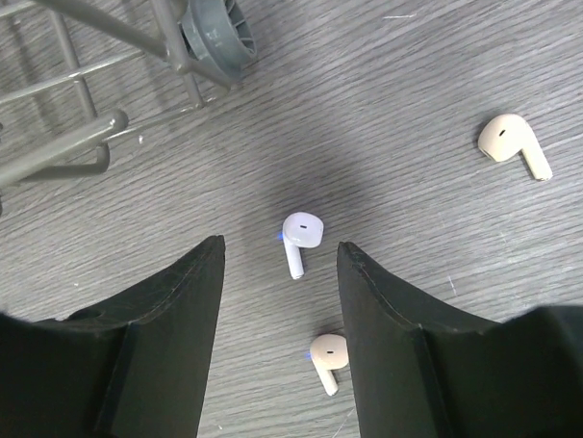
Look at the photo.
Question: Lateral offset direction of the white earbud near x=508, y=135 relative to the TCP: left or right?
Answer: right

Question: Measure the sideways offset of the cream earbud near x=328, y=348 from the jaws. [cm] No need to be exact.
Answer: 2 right

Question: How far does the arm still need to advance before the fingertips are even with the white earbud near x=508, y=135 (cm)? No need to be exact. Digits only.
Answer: 3

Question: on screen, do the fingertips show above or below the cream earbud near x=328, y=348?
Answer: above

